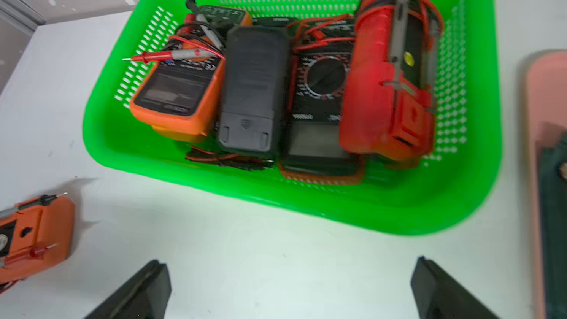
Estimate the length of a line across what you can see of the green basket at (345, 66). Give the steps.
True size ~ 37.9 cm
Edges: (130, 17), (499, 102)
Size in the image = sqrt((499 - 130)**2 + (102 - 17)**2) = 379 px
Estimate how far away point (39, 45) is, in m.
0.53
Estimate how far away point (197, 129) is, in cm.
25.4
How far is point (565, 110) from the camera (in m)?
0.25
